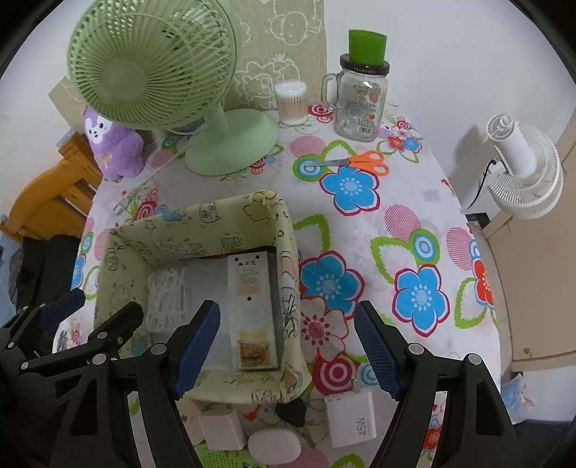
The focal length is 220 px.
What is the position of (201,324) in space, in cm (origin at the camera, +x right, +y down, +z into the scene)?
(-3.9, 3.6, 9.3)

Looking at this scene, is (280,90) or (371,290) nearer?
(371,290)

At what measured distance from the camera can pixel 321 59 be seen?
0.305m

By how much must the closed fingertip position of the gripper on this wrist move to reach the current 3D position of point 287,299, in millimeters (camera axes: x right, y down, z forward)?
(0, -2, 14)

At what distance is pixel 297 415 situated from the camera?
0.184 meters

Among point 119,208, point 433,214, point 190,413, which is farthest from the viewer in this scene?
point 119,208

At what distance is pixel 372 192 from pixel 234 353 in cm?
26.5

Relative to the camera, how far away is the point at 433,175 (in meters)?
0.293

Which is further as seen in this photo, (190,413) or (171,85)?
(190,413)

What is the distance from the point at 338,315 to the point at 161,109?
0.980 ft

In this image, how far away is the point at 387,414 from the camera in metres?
0.173

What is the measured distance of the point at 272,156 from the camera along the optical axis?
1.104 feet

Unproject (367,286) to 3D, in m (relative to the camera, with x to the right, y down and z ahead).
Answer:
(0.092, 0.046, 0.238)

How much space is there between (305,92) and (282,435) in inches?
18.94

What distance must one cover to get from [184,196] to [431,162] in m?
0.422

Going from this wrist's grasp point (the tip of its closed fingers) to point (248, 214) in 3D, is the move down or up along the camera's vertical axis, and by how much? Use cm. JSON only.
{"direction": "up", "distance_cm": 6.4}

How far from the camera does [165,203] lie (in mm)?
325

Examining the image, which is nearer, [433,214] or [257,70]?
[433,214]

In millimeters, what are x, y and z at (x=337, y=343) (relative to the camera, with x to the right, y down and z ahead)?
(55, 104, 216)

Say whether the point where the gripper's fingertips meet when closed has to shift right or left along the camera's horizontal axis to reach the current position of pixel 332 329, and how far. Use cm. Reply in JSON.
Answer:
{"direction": "right", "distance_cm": 4.9}

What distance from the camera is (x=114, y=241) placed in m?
0.192

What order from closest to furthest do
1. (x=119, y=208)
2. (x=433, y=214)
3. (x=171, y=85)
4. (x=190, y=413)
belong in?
(x=171, y=85)
(x=190, y=413)
(x=433, y=214)
(x=119, y=208)

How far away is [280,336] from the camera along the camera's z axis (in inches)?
8.02

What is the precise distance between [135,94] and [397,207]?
0.347 meters

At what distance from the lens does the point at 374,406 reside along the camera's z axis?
0.180m

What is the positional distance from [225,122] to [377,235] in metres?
0.295

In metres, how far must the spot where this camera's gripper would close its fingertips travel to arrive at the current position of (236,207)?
0.098
